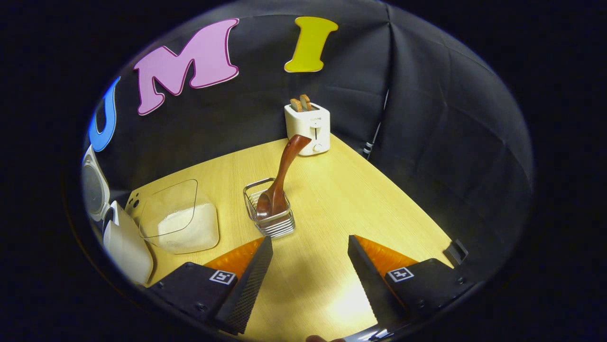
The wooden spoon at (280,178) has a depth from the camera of 25.3 cm.
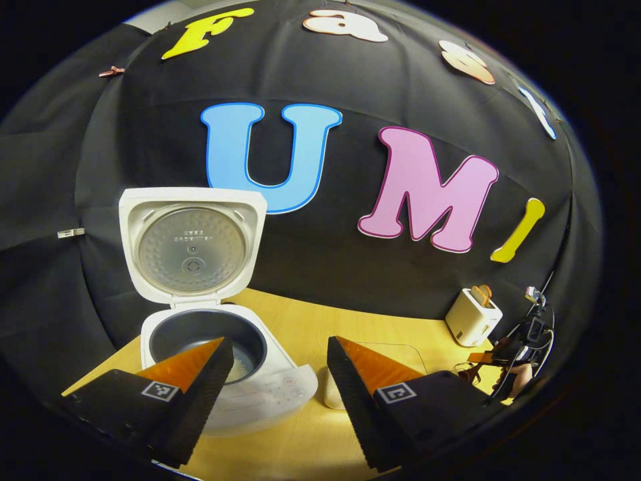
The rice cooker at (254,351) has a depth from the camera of 34.7 cm.
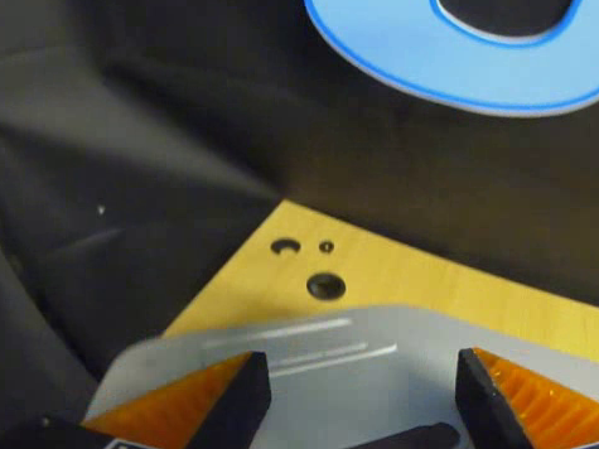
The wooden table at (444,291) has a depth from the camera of 57.4 cm.
